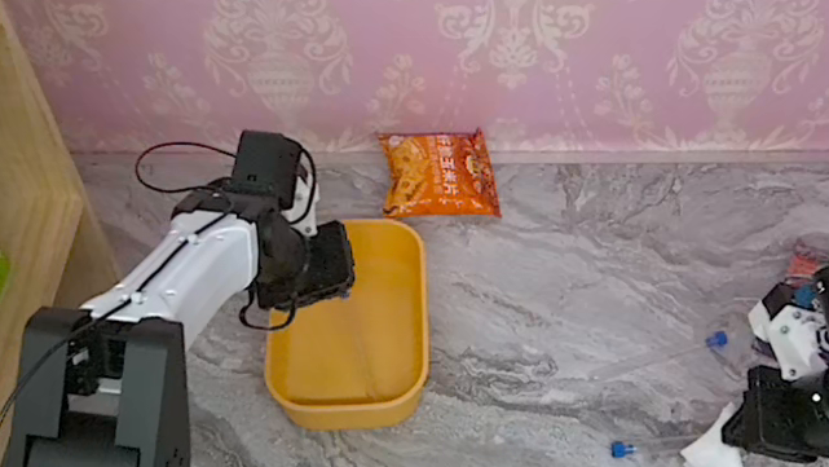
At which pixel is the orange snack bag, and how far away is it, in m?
(427, 172), 1.162 m
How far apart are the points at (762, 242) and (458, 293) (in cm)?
37.2
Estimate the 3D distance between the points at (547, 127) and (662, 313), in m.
0.296
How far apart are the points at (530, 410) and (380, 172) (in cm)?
37.1
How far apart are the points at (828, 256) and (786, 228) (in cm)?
8.0
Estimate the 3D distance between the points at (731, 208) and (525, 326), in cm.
31.8
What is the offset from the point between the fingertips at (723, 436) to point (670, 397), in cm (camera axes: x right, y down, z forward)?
-1.4, -1.1, 15.3
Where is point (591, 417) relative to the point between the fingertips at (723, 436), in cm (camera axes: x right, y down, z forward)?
-9.9, 0.7, 14.0
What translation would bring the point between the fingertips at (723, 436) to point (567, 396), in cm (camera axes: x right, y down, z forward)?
-12.3, -1.3, 15.4
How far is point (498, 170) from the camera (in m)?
1.232
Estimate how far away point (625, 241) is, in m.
1.150
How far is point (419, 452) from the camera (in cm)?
97.7
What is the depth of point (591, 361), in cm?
104.6
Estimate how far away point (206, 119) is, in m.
1.218
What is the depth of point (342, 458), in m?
0.969
